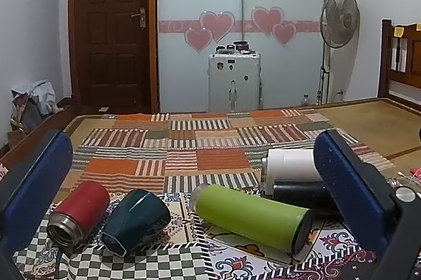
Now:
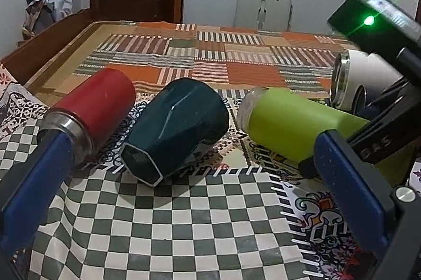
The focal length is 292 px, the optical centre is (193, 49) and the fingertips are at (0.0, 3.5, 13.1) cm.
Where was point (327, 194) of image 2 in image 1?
[240, 259]
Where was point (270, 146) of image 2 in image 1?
[215, 223]
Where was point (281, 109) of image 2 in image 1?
[218, 200]
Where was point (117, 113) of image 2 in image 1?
[97, 212]
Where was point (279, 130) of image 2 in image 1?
[220, 214]
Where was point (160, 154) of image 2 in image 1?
[124, 239]
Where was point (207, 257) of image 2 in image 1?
out of view
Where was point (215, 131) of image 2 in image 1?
[162, 221]
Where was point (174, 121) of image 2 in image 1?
[131, 219]
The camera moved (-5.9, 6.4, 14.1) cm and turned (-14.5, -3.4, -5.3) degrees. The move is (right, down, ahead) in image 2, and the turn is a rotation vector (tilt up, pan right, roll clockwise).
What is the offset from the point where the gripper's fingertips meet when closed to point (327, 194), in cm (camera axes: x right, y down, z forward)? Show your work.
Same point in image 1: (240, 259)
Lens distortion: too large to triangulate
Estimated depth ≈ 21.3 cm
Right of the camera ≈ 11.8 cm
Down from the camera ≈ 12.8 cm
Offset = (right, down, depth) - fingertips = (11.8, 12.8, 21.3) - (0.0, 3.5, 13.1) = (11.8, 9.3, 8.2) cm
Would the fingertips close on that exact spot? no
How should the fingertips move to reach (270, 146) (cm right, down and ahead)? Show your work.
Same point in image 1: (215, 223)
Lens distortion: too large to triangulate
Estimated depth ≈ 26.2 cm
Right of the camera ≈ 7.4 cm
Down from the camera ≈ 9.4 cm
Offset = (right, down, depth) - fingertips = (7.4, 9.4, 26.2) - (0.0, 3.5, 13.1) = (7.4, 5.9, 13.1) cm
Would the fingertips close on that exact spot? no
